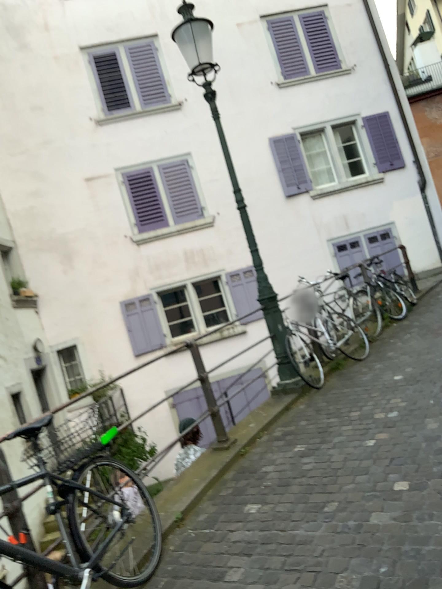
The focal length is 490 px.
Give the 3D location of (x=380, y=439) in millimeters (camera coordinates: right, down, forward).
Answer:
(1108, 1029, 3463)

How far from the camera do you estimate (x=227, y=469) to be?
3721 millimetres

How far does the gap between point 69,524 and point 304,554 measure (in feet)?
3.78

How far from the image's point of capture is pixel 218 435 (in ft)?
13.9

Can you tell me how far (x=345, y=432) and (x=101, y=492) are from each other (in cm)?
193

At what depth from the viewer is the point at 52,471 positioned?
248cm

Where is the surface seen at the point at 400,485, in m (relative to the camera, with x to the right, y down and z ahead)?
(1.01, 1.09, 2.80)

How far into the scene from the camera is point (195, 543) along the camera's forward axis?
284cm

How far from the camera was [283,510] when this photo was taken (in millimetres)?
2895

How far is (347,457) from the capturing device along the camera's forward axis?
10.9ft

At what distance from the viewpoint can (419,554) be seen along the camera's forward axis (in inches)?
87.2

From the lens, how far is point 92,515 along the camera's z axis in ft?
8.44

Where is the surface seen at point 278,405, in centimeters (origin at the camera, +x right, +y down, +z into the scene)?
(57, 112, 495)

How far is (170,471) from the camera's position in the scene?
392 cm
